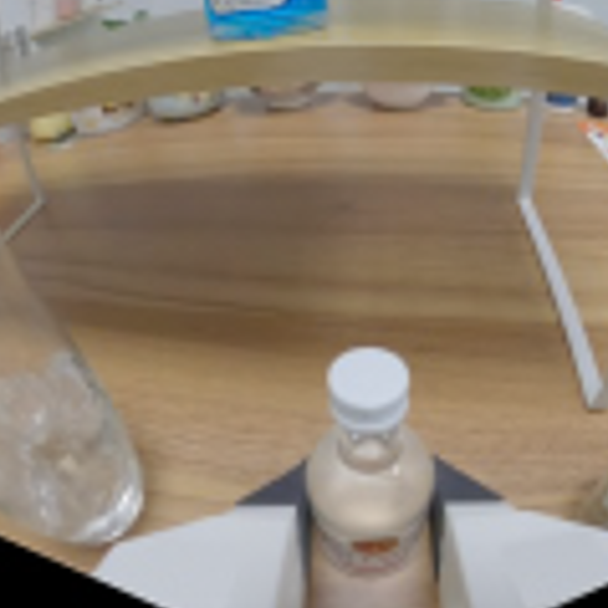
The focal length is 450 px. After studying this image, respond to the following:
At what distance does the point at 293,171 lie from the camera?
39.5 cm

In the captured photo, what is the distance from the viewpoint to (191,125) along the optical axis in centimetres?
52.9

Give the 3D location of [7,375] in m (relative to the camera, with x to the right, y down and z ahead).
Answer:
(-0.079, 0.022, 0.098)

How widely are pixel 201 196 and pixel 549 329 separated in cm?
29.5

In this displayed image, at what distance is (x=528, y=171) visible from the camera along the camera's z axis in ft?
0.977

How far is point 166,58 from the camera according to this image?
107 mm

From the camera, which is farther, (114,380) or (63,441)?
(114,380)

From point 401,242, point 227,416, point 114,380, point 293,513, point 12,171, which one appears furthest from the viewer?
point 12,171

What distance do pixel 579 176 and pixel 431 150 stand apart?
148mm

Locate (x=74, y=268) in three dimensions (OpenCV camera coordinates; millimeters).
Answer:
(-182, -23, 318)

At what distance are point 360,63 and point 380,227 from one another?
0.723ft

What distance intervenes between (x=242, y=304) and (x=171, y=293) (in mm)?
52

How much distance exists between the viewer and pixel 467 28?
113mm

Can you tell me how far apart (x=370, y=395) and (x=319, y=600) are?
0.113 meters

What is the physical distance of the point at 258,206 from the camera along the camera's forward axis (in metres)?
0.354

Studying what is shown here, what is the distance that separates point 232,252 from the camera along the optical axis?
0.310m

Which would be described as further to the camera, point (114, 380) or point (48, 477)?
point (114, 380)

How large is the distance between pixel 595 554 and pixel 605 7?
213.4 centimetres

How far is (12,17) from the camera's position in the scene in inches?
36.51

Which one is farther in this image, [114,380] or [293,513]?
[114,380]

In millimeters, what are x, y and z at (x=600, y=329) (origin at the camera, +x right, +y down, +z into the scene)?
(168, 20, 216)

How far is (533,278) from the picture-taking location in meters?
0.256

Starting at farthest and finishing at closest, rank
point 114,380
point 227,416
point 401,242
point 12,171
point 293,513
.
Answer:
point 12,171 → point 401,242 → point 114,380 → point 227,416 → point 293,513
